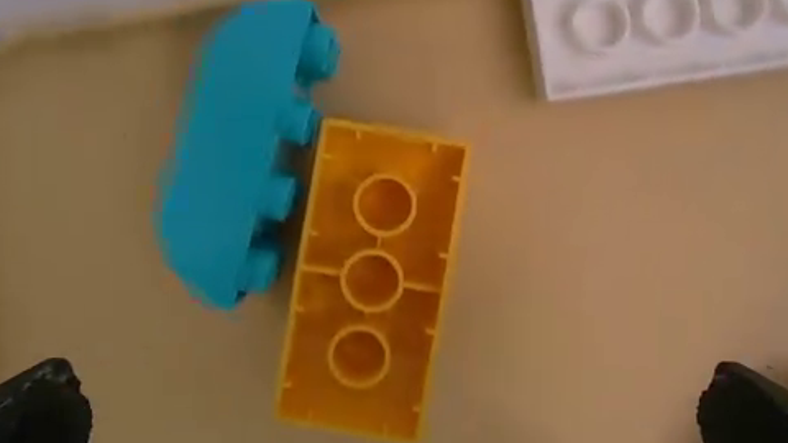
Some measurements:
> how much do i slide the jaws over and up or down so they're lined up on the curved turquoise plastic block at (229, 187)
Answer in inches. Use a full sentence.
The horizontal and vertical correction to target the curved turquoise plastic block at (229, 187) is 1.3 in to the left and 0.5 in up.
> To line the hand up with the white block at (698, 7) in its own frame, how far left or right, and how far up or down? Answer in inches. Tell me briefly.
Move 2.8 in to the right and 1.6 in up.
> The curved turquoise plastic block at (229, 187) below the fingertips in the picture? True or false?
False.
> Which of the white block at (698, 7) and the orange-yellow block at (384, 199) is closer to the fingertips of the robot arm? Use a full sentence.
In the comparison of the white block at (698, 7) and the orange-yellow block at (384, 199), the gripper's nearest is the orange-yellow block.
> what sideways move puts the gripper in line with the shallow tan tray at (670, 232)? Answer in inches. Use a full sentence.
In the left-right direction, the shallow tan tray at (670, 232) is displaced from the claw by 2.8 in to the right.
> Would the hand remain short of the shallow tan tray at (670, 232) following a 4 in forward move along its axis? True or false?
False.
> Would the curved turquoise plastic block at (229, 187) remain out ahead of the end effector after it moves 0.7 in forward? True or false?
True.
